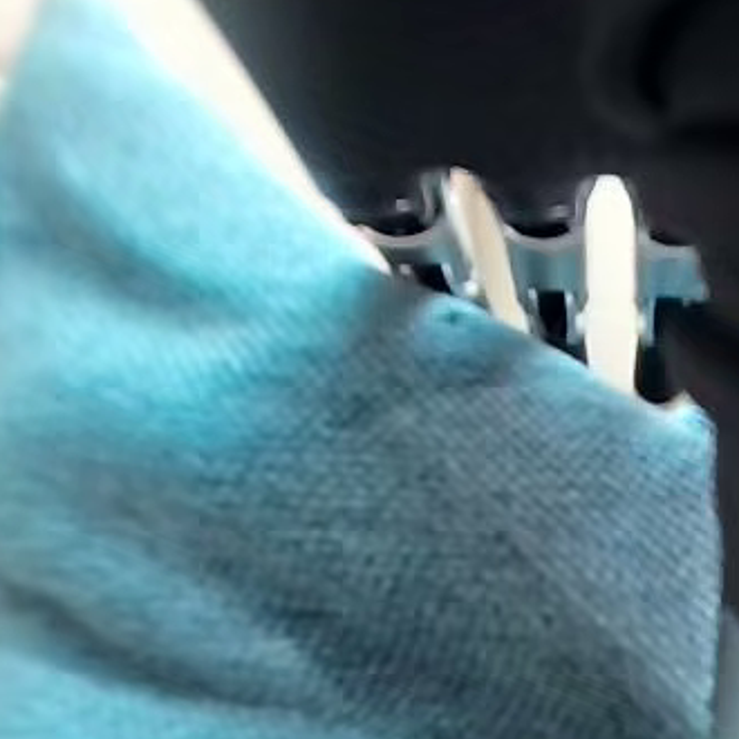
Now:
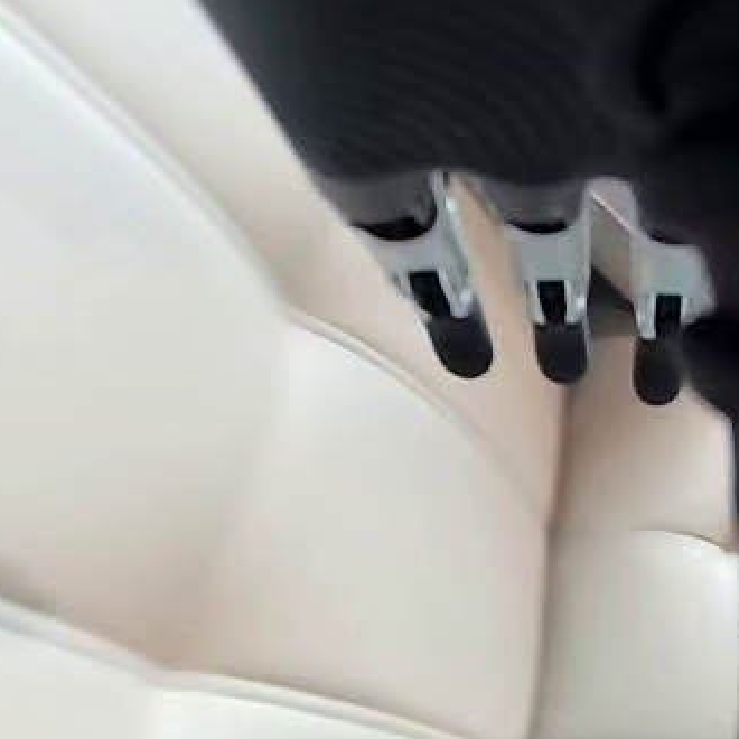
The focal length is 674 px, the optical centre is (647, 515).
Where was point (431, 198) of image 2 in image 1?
on the gripper
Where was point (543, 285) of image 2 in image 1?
on the gripper
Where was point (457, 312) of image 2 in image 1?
on the gripper
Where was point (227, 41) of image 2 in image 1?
on the gripper
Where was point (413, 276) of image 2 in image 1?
on the gripper
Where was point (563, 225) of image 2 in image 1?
on the gripper
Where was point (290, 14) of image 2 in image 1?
on the gripper
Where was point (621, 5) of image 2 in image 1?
on the gripper
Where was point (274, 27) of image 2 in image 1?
on the gripper
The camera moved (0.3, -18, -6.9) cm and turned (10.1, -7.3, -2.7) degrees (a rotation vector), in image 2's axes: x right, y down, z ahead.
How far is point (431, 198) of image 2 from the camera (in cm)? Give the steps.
Same point in image 1: it moves with the camera, so can't triangulate
Depth by eye ≈ 10.1 cm
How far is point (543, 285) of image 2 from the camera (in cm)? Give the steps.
Same point in image 1: it moves with the camera, so can't triangulate
Depth by eye ≈ 14.9 cm
